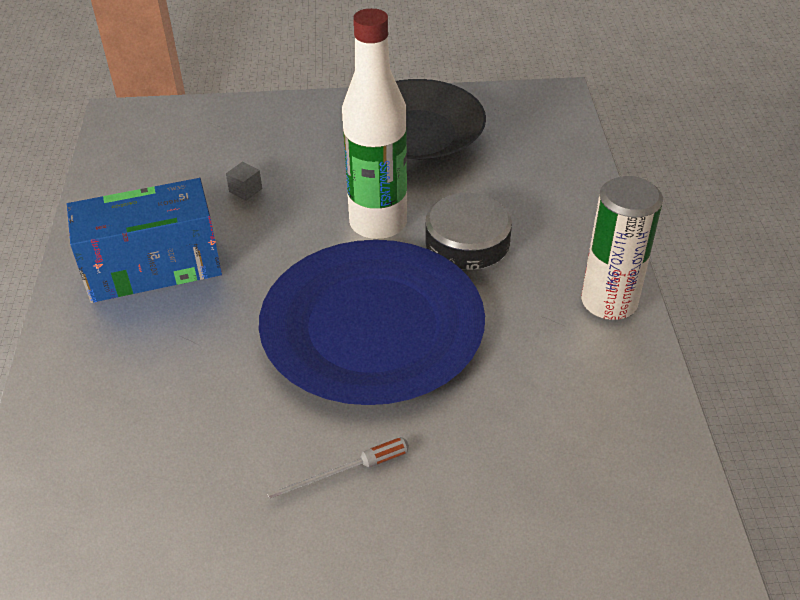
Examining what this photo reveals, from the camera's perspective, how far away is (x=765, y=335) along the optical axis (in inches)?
75.33

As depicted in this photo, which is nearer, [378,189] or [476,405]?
[476,405]

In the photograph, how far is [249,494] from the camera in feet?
2.49

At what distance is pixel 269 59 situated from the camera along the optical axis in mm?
2654

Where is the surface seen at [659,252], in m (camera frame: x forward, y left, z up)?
(2.087, -0.568, 0.104)

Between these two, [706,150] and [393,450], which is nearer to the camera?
[393,450]

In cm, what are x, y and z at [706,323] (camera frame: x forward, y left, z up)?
(193.8, -62.3, -4.8)

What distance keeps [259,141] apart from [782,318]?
1.29 metres

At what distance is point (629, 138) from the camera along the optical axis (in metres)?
2.38

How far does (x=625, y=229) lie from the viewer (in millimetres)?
803

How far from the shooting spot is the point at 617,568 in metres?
0.71

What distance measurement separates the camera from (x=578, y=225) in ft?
3.22

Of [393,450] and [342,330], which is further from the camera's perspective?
[342,330]

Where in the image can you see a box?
(143, 239)

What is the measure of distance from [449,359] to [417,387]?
0.04m

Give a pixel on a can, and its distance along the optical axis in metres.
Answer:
(469, 230), 0.925 metres

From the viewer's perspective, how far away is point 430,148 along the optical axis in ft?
3.51

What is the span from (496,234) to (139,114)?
18.83 inches

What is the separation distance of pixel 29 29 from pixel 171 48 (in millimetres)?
874
